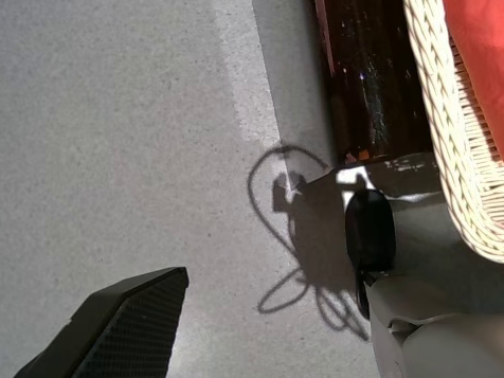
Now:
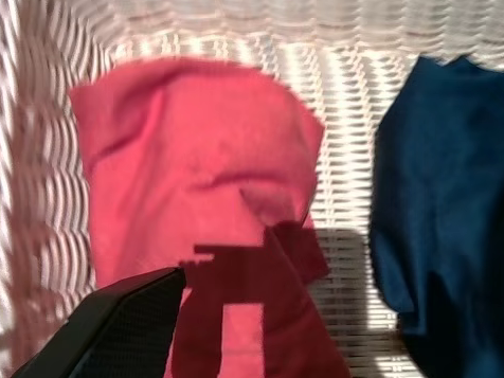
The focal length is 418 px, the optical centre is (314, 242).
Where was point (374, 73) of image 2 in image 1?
out of view
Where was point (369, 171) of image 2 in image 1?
out of view
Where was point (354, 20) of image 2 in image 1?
out of view
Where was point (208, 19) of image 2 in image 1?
out of view
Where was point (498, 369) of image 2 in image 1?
out of view
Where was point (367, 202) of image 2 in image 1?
out of view
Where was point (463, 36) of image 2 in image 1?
out of view
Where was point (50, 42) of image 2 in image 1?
out of view
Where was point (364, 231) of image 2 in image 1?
out of view
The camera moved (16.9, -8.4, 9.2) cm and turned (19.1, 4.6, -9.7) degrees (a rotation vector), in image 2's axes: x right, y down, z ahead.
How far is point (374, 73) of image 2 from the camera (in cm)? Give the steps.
In image 1: out of view, so can't triangulate
Depth by eye ≈ 24.1 cm
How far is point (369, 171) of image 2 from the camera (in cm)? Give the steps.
In image 1: out of view, so can't triangulate
Depth by eye ≈ 23.2 cm
